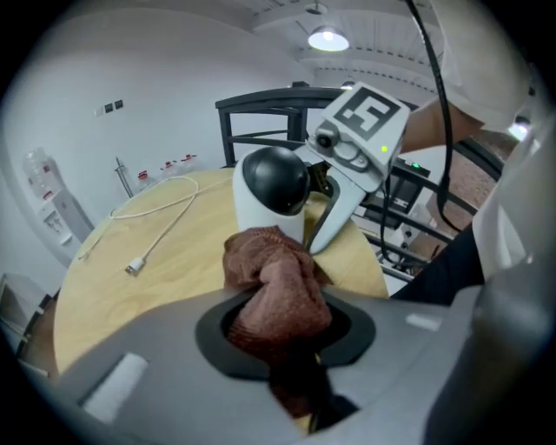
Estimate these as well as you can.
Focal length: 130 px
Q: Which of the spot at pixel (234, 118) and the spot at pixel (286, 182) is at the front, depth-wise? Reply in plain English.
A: The spot at pixel (286, 182).
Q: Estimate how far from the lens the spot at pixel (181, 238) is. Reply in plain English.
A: Maybe 163 millimetres.
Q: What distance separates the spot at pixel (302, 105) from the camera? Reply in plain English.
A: Roughly 388 millimetres.
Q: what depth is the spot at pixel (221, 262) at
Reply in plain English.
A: The camera is 139 millimetres from the spot at pixel (221, 262).
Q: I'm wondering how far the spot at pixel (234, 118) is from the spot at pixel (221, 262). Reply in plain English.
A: approx 2335 millimetres
